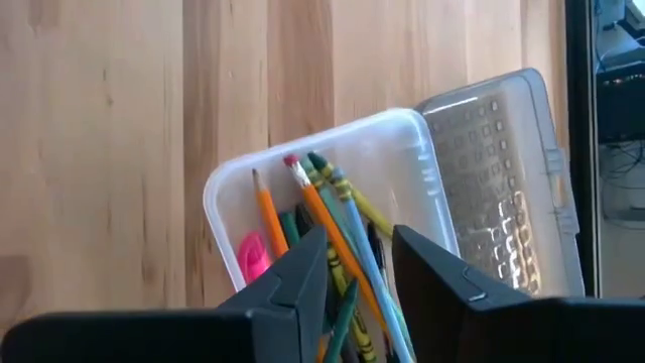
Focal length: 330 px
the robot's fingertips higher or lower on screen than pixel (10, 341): higher
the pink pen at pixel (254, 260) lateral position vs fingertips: 2 in left
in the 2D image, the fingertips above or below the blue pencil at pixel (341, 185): below
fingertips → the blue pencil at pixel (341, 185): 3 in
